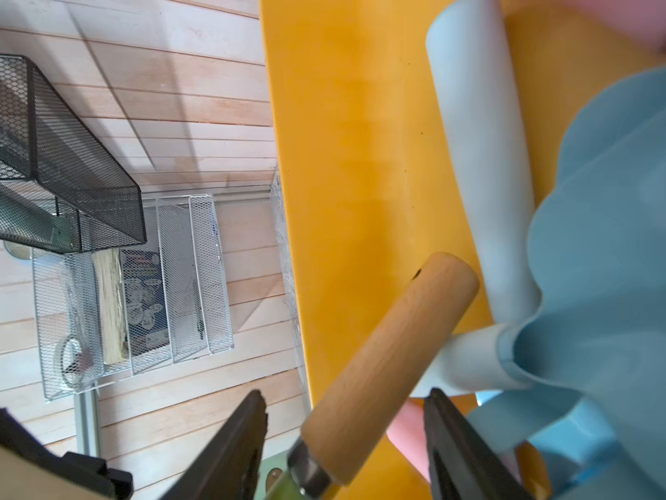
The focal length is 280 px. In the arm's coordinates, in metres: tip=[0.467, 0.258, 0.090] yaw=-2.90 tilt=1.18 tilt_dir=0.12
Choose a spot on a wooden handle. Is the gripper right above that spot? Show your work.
Wooden handle: pixel (396, 342)
Where the gripper would land: (349, 405)
Error right in the picture ≈ 0.001 m
Error up in the picture ≈ 0.020 m
Picture right, in the arm's axes = (cos(yaw), sin(yaw)) = (cos(-2.90), sin(-2.90)) = (-0.971, -0.239)
Picture up, in the arm's axes = (-sin(yaw), cos(yaw)) = (0.239, -0.971)
Move = error right · picture right + error up · picture up = 0.001 · (-0.971, -0.239) + 0.020 · (0.239, -0.971) = (0.004, -0.020) m
Target = tip + move = (0.467, 0.258) + (0.004, -0.020) = (0.471, 0.238) m
Length of the move = √(0.004² + (-0.020)²) = 0.02040 m
Lined up (within 0.02 m)? 0.02040 ≥ 0.02, so no
